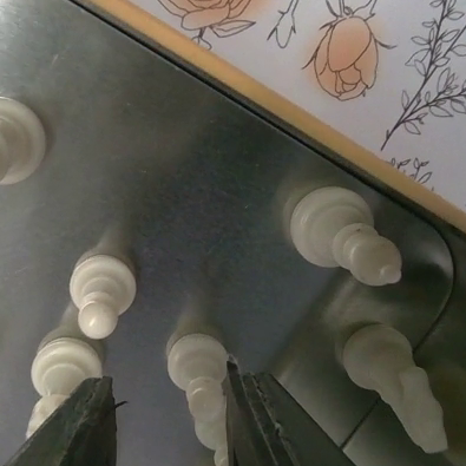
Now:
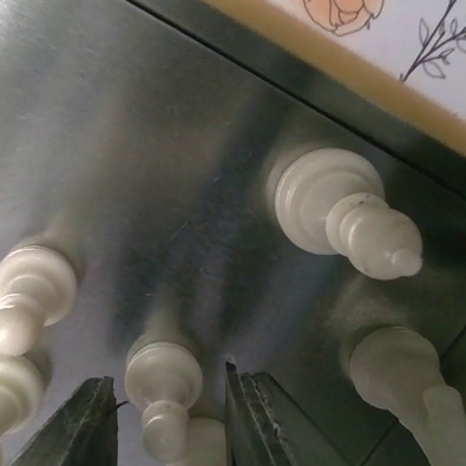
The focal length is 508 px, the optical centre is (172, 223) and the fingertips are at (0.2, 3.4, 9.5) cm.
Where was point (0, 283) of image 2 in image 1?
[77, 284]
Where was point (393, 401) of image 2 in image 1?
[376, 381]
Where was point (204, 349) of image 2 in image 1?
[230, 340]
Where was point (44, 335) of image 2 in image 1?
[118, 323]
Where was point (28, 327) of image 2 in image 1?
[111, 316]
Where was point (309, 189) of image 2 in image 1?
[319, 217]
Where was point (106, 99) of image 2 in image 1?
[167, 144]
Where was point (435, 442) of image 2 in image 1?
[408, 410]
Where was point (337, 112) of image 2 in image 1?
[339, 159]
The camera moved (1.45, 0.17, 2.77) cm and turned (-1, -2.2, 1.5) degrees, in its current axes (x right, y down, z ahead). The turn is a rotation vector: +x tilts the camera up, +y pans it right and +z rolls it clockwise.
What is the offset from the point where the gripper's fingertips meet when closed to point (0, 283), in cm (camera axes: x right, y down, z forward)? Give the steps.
Same point in image 1: (77, 284)
Lens distortion: small
Without the rotation = (77, 284) rotated by (1, 2.2, -1.5) degrees = (99, 277)
Parallax in x = 99 - 0 = 99 px
Pixels from centre = 99 - 172 = -73 px
Depth = (focal length · move right - pixels from centre · move ahead) / parallax = (508 · 1.45 - (-73) · 2.77) / 99 = (736.6 - (-202.21)) / 99 = 938.81 / 99 = 9.5 cm
Right of the camera = (x - centre x) · depth / focal length = (0 - 172) · 9.5 / 508 = -3.2 cm
Down from the camera = (y - centre y) · depth / focal length = (283 - 223) · 9.5 / 508 = 1.1 cm
Offset = (right, down, depth) - fingertips = (-3.2, 1.1, 9.5) - (0.2, 3.4, 9.5) = (-3.4, -2.3, 0.0) cm
Between the fingers? no
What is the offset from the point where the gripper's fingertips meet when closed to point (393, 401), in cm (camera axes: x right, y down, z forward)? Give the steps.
Same point in image 1: (376, 381)
Lens distortion: small
Without the rotation = (376, 381) rotated by (1, 2.2, -1.5) degrees = (402, 368)
Parallax in y = 368 - 401 = -33 px
Pixels from centre = 368 - 223 = 145 px
Depth = (focal length · move down - pixels from centre · move ahead) / parallax = (508 · 0.17 - 145 · 2.77) / (-33) = (86.36 - 401.65) / (-33) = -315.29 / (-33) = 9.6 cm
Right of the camera = (x - centre x) · depth / focal length = (393 - 172) · 9.6 / 508 = 4.2 cm
Down from the camera = (y - centre y) · depth / focal length = (401 - 223) · 9.6 / 508 = 3.4 cm
Offset = (right, down, depth) - fingertips = (4.2, 3.4, 9.6) - (0.2, 3.4, 9.5) = (4.0, 0.0, 0.1) cm
Between the fingers? maybe
